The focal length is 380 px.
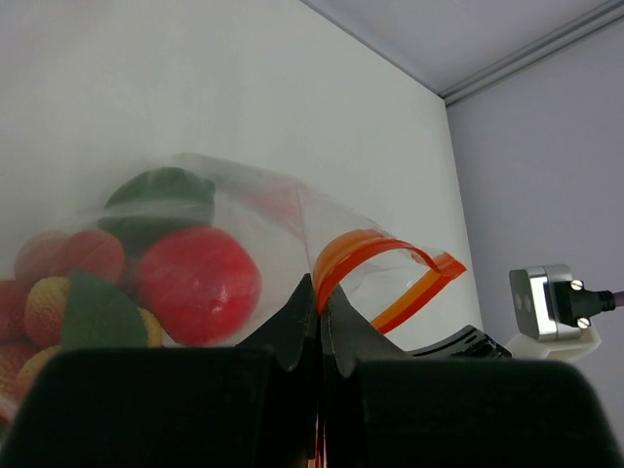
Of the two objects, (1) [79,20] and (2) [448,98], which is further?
(2) [448,98]

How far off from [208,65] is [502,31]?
0.53 metres

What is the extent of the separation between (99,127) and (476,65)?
69.7 centimetres

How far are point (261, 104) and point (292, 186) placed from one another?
10.3cm

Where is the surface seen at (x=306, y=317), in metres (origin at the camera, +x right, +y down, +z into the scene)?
(-0.003, 0.021, 0.098)

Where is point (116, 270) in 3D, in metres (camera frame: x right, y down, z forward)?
(-0.140, 0.025, 0.265)

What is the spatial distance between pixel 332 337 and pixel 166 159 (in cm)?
31.0

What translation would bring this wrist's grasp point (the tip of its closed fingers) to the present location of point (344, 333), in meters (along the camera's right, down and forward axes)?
(0.005, 0.004, -0.062)

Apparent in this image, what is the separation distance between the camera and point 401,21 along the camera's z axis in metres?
0.62

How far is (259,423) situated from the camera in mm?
34

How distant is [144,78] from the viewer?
0.35 metres

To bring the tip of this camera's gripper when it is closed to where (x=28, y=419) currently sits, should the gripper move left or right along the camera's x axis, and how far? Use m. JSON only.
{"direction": "left", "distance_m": 0.024}

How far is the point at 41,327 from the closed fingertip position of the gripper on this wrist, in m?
0.19

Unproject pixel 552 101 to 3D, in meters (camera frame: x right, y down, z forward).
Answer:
(0.423, -0.239, 0.677)

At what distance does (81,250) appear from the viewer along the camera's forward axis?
26.7cm

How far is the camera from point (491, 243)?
0.72 meters

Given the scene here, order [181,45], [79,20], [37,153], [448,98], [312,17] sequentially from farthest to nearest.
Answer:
[448,98] > [312,17] > [181,45] > [79,20] > [37,153]

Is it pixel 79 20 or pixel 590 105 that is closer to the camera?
pixel 79 20

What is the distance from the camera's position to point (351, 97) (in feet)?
1.88

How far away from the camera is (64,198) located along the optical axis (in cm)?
28.3

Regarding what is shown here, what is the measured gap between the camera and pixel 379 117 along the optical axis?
610 millimetres

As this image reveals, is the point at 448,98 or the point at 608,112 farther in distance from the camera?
the point at 448,98

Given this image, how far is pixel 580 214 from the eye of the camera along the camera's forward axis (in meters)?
0.62

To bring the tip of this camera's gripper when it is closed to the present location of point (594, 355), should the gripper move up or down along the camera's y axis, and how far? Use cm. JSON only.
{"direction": "down", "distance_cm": 16.9}

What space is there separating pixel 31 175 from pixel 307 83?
0.34 metres

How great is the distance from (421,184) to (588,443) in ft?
2.13

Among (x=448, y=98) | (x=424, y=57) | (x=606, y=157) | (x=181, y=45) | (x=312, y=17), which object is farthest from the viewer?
(x=448, y=98)
